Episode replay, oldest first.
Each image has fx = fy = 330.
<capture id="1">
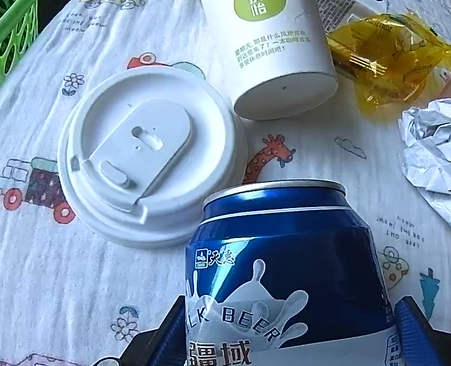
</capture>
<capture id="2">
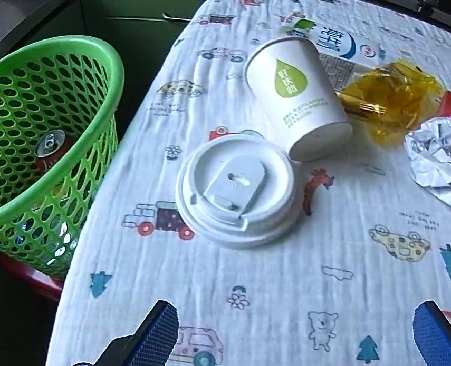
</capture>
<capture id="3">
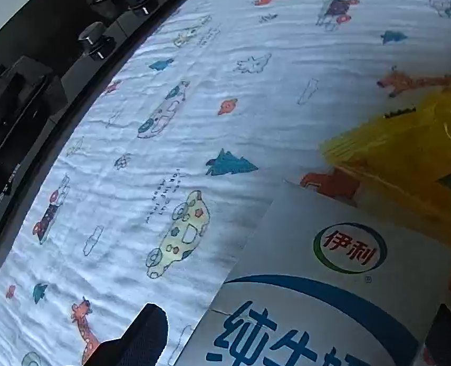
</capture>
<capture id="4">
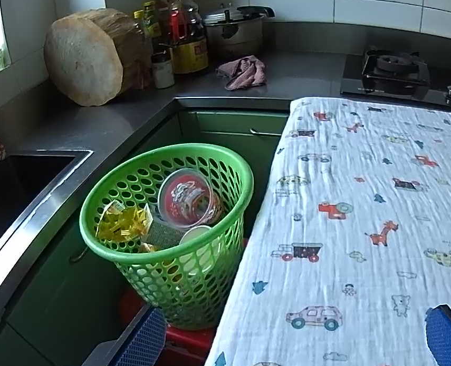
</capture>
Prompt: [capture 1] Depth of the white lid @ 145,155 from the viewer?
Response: I'd estimate 13.6 cm.

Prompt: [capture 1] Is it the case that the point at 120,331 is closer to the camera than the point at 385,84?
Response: yes

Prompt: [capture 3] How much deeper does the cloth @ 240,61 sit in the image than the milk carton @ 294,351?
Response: Around 15.0 cm, I think.

